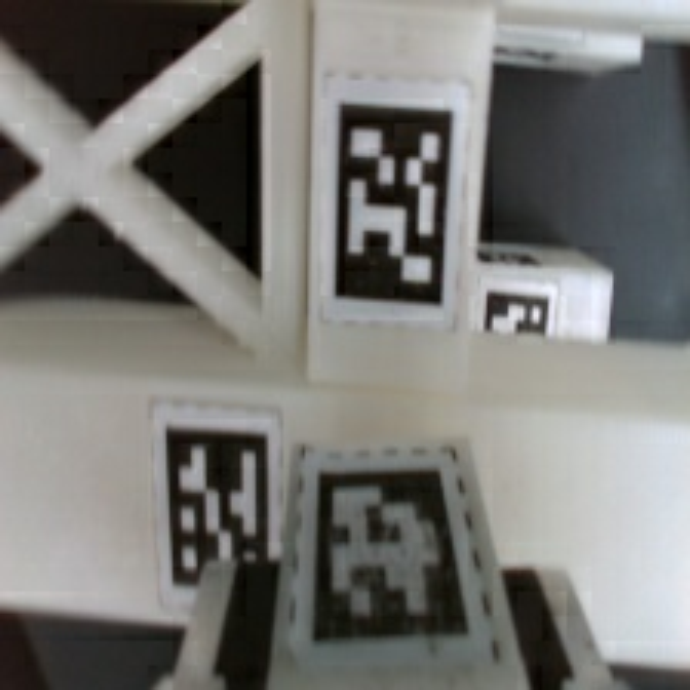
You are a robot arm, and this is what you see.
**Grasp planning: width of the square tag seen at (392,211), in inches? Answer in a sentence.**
To fit around the square tag seen at (392,211), the fingers should spread 1.0 in.

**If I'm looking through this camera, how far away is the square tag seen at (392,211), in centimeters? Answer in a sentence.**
The camera sees the square tag seen at (392,211) at a depth of 9.4 cm.

